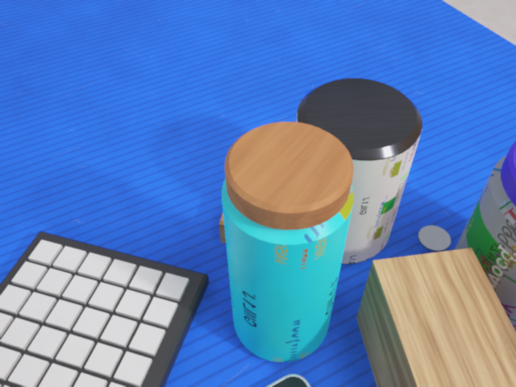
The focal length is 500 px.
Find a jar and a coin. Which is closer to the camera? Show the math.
Jar: at (285, 235), depth ≈ 21.3 cm
Coin: at (434, 239), depth ≈ 36.7 cm
Depths: 21.3 < 36.7
Closer to the camera: jar
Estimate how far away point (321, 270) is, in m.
0.236
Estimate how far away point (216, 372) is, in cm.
30.4
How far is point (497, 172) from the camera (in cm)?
28.0
